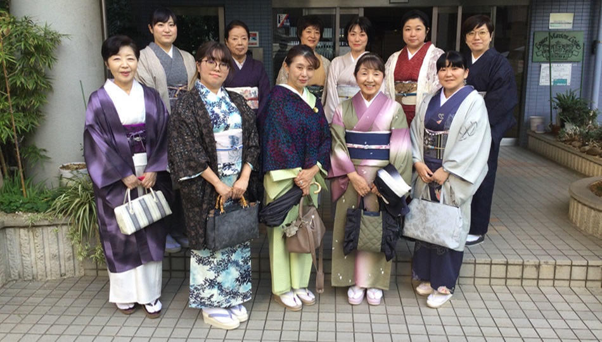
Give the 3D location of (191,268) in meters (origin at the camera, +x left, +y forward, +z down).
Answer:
(0.79, 3.68, 0.70)

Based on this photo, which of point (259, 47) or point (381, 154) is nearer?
point (381, 154)

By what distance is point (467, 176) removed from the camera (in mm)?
3695

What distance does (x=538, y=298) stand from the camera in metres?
4.07

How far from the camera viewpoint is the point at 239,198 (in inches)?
144

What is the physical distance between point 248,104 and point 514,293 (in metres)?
2.63

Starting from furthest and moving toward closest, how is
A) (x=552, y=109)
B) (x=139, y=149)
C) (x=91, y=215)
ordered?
1. (x=552, y=109)
2. (x=91, y=215)
3. (x=139, y=149)

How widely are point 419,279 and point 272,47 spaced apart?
238 inches

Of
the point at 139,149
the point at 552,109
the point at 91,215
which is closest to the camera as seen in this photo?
the point at 139,149

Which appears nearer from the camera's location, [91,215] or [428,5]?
[91,215]

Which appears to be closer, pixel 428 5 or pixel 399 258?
pixel 399 258

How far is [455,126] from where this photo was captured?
3707mm

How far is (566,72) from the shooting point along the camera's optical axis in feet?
29.6

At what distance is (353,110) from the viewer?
381 cm

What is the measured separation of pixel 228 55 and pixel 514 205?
3812 mm

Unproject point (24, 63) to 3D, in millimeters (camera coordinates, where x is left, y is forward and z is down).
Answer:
(2305, 4285, -895)

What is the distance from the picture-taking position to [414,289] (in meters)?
4.25

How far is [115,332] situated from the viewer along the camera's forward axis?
11.8 feet

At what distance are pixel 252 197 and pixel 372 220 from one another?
2.96 ft

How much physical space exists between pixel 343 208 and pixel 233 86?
1.42 meters

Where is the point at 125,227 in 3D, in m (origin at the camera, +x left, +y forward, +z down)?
(1.20, 3.51, 0.38)

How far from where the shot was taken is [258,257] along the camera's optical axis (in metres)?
4.37

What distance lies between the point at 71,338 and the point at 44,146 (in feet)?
6.42
